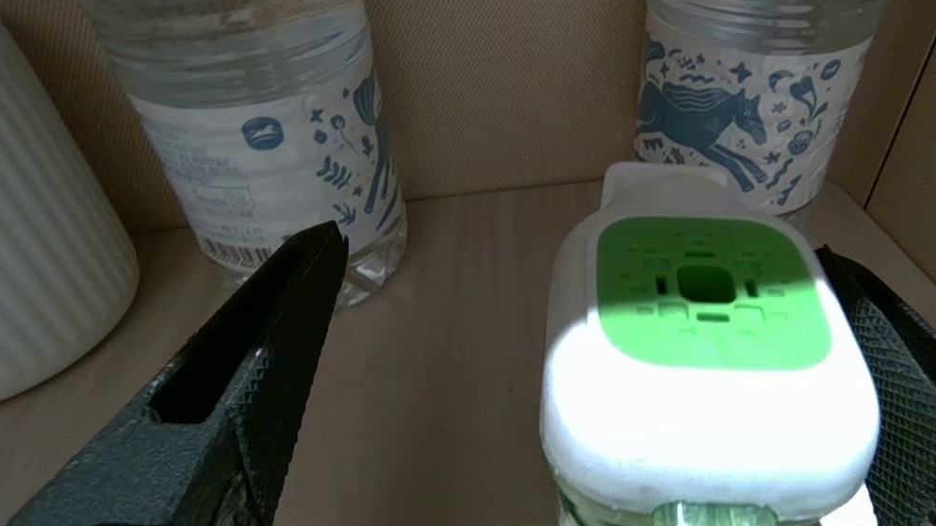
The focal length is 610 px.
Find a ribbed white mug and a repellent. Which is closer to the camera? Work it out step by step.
Ribbed white mug: pixel (5, 238), depth ≈ 16.1 cm
Repellent: pixel (709, 386), depth ≈ 8.2 cm
Compare the depths: 8.2 < 16.1
Closer to the camera: repellent
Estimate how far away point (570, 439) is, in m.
0.083
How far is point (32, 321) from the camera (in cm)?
17.4
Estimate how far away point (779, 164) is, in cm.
18.7
